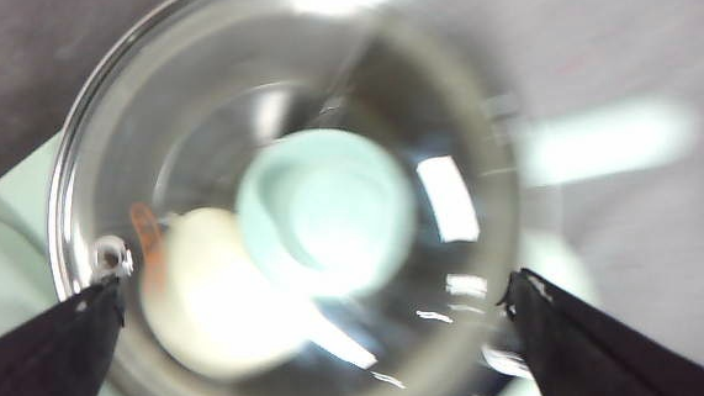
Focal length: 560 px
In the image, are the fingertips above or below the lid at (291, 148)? below
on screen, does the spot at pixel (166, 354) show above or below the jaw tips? below
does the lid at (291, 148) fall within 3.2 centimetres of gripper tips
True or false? false
